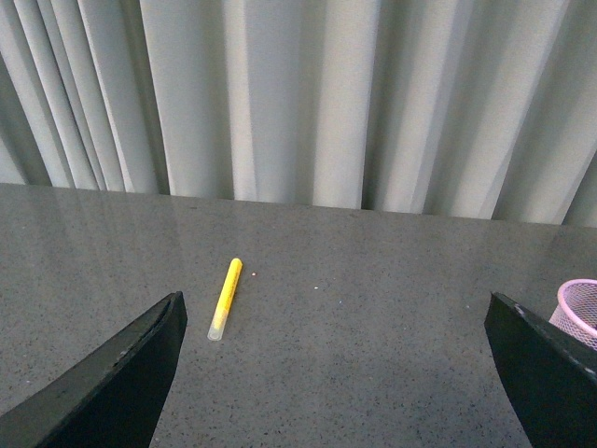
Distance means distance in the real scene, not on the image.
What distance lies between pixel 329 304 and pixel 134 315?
23.1cm

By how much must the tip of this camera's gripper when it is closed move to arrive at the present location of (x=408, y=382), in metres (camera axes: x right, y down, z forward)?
(0.101, 0.131, 0.269)

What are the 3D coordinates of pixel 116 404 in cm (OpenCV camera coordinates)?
(-3.4, 3.3, 6.9)

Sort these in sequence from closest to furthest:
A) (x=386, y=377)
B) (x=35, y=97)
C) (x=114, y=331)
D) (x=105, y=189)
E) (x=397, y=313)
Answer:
(x=386, y=377), (x=114, y=331), (x=397, y=313), (x=35, y=97), (x=105, y=189)

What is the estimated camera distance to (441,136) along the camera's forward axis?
0.612 meters

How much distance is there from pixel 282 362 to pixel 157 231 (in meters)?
0.316

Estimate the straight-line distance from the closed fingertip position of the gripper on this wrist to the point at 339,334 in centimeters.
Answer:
33.4

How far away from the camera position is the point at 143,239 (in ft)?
1.855

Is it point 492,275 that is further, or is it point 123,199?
point 123,199

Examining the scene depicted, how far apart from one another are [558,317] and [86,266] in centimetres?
56.1

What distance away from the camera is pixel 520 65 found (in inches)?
20.58

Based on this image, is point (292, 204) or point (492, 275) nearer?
point (492, 275)

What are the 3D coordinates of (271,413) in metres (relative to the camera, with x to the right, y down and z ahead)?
(-0.024, 0.166, 0.335)

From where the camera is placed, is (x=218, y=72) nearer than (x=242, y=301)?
No

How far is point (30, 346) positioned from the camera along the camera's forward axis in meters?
0.388

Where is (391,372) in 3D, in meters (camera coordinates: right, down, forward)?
(0.095, 0.146, 0.379)

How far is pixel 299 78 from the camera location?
585 millimetres

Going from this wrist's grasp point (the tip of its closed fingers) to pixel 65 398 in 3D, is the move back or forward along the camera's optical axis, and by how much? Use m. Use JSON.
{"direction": "back", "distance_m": 0.039}

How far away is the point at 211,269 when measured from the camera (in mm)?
511

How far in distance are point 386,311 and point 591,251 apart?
0.399 m

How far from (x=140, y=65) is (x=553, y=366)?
674 mm

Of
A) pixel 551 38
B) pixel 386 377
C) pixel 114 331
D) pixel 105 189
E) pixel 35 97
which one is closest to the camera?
pixel 386 377

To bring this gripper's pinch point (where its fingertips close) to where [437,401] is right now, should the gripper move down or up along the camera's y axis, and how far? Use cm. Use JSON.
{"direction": "down", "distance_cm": 14.3}

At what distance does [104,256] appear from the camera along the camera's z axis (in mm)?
528

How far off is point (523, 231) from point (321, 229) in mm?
353

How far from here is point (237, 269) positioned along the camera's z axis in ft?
1.629

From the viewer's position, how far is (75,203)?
25.57 inches
